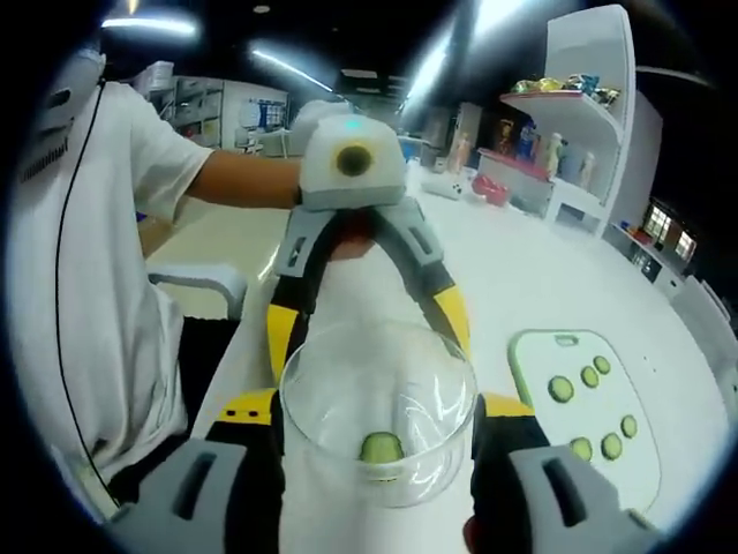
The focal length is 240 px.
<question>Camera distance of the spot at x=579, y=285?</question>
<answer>About 35.9 cm.</answer>
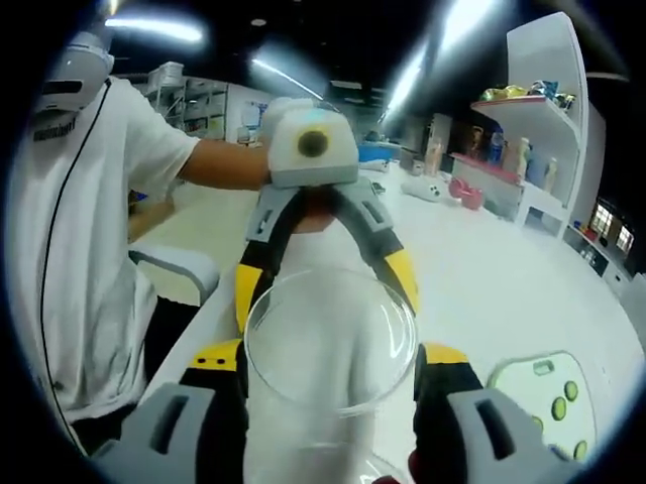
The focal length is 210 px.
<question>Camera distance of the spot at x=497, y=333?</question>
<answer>About 17.4 cm.</answer>
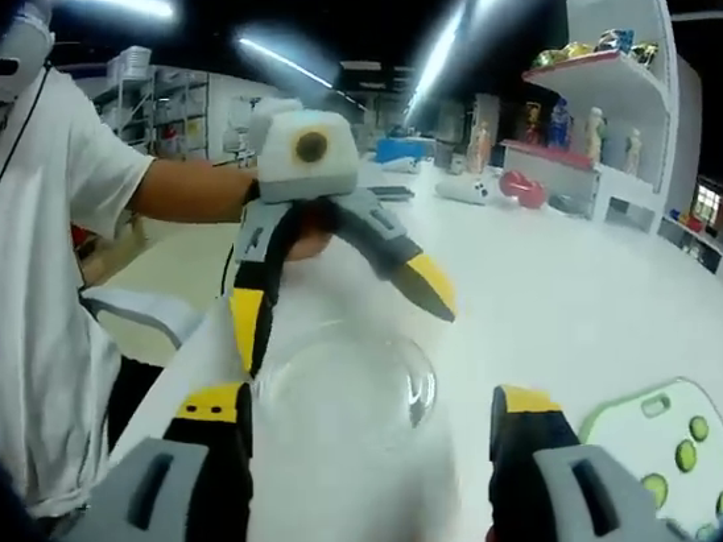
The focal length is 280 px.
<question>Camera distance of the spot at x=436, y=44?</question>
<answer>About 345.1 cm.</answer>
